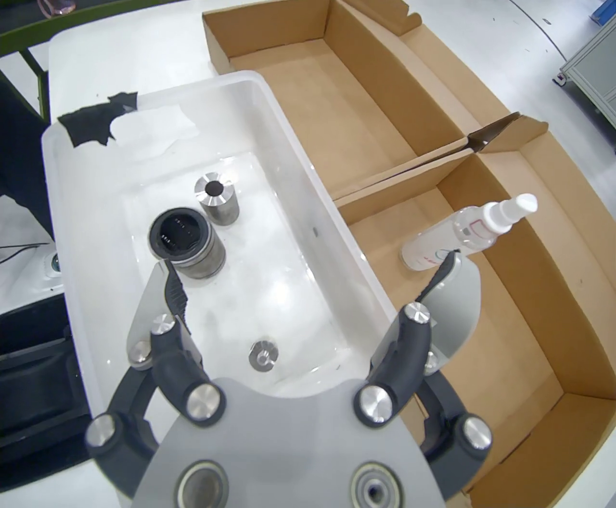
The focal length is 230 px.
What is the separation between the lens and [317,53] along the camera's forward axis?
0.379 meters

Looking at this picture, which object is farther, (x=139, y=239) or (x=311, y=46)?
(x=311, y=46)

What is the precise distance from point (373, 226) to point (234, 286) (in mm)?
177

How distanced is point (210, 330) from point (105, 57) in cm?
45.0

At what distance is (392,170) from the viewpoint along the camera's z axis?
23.6 centimetres

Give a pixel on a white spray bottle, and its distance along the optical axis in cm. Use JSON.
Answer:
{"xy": [462, 234], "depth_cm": 18.6}

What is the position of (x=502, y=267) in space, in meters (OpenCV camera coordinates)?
(0.252, 0.030, 0.270)

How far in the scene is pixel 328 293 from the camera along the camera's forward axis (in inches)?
9.50

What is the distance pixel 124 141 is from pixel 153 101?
50 mm

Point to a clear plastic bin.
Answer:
(285, 127)

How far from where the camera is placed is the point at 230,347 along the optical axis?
0.224m

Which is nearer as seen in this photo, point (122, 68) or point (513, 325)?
point (513, 325)

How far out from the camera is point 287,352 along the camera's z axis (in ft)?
0.747

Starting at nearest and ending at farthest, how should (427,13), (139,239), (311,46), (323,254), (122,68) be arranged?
(323,254) → (139,239) → (122,68) → (311,46) → (427,13)

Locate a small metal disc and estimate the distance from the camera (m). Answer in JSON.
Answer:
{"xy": [263, 356], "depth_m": 0.182}

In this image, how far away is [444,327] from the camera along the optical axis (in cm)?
8.3

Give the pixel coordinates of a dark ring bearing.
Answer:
(188, 243)

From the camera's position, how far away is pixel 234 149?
11.06 inches

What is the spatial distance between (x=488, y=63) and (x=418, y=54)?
1.842 metres

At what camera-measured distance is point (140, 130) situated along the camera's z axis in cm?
20.8

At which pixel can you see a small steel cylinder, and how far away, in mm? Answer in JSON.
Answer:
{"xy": [217, 199], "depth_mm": 217}

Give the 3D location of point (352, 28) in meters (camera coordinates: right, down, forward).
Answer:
(0.081, -0.327, 0.333)
